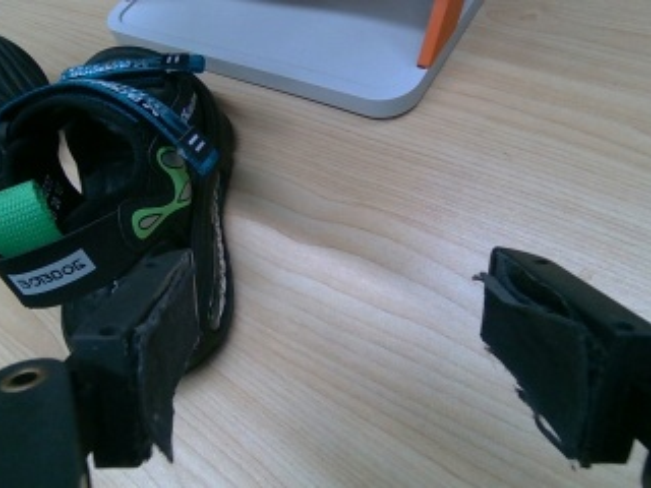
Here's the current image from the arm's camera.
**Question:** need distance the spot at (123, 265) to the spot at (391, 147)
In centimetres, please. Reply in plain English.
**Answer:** In the real scene, the spot at (123, 265) and the spot at (391, 147) are separated by 14.6 cm, point to point.

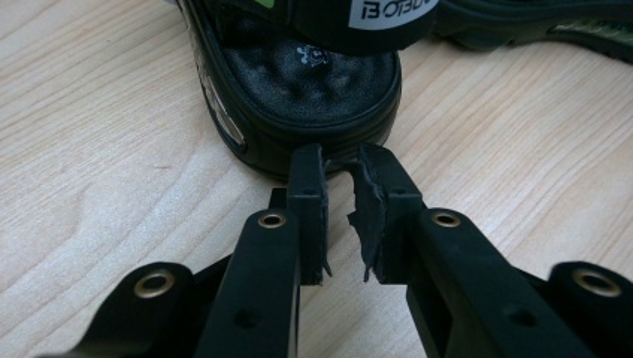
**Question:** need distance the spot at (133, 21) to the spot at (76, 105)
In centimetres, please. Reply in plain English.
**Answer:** In the real scene, the spot at (133, 21) and the spot at (76, 105) are separated by 4.7 cm, point to point.

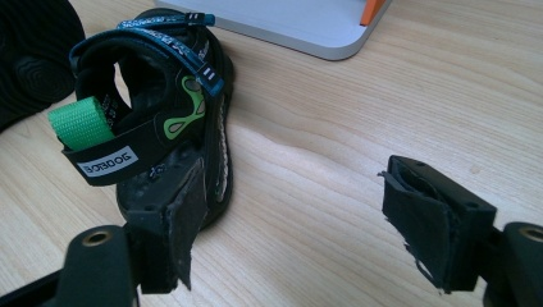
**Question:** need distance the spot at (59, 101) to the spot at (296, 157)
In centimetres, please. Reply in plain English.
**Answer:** In the real scene, the spot at (59, 101) and the spot at (296, 157) are separated by 23.8 cm, point to point.

